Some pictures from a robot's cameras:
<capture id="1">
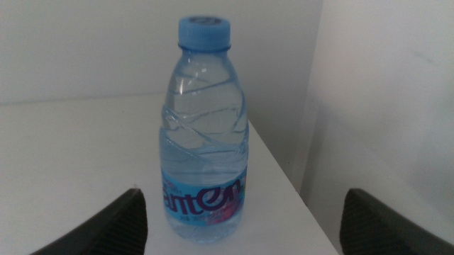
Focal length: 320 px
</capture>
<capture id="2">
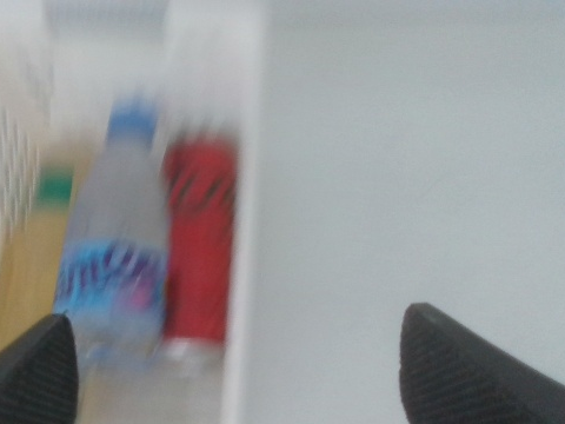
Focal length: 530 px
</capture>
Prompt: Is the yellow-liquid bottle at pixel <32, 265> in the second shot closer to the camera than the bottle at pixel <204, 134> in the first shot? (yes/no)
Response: No

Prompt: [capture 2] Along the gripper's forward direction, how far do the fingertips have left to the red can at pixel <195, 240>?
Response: 0.200m

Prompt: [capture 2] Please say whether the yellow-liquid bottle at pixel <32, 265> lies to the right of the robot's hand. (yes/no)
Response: No

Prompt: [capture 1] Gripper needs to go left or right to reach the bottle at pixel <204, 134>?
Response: Left

